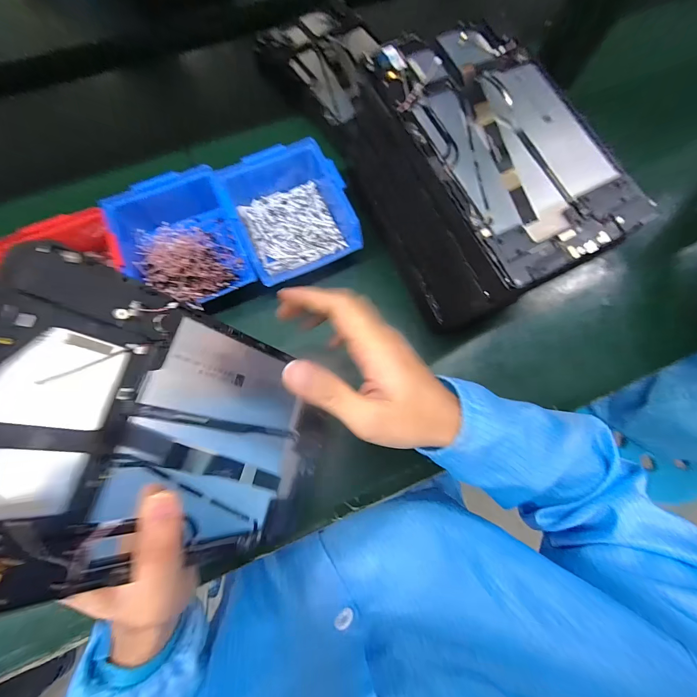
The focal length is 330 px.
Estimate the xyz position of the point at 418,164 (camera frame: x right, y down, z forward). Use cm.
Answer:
(6.0, -15.8, 28.2)

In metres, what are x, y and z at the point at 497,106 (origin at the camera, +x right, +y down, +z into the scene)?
(0.127, -0.206, 0.279)

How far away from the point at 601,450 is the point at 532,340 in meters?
0.151

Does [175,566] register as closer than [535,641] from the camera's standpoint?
Yes

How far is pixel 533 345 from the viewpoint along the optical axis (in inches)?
16.01

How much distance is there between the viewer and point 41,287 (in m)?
0.139

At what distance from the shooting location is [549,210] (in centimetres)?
26.2

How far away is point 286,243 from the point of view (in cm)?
41.0

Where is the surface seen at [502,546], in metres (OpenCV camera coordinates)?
(0.132, 0.170, 0.281)

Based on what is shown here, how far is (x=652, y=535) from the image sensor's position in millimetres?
248

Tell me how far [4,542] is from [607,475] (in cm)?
39.6

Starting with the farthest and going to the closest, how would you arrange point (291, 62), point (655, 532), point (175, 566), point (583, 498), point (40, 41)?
point (40, 41) > point (291, 62) > point (583, 498) > point (655, 532) > point (175, 566)

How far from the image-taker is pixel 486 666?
22.7 centimetres

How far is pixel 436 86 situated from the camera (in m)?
0.283

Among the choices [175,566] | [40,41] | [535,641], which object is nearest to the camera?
[175,566]

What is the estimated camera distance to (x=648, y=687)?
17.9cm

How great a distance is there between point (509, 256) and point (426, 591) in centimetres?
30.4

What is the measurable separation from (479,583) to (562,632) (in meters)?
0.066

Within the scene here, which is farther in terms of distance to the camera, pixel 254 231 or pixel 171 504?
pixel 254 231

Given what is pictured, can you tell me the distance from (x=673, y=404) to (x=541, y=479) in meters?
0.434

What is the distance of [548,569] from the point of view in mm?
249

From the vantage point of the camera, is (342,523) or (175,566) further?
(342,523)

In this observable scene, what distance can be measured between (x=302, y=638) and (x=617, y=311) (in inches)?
19.80
